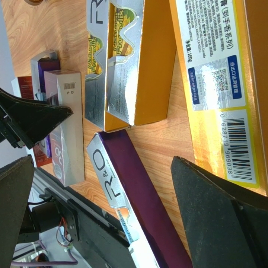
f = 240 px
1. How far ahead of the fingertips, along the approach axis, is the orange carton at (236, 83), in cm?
2.3 centimetres.
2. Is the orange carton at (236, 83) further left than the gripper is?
No.
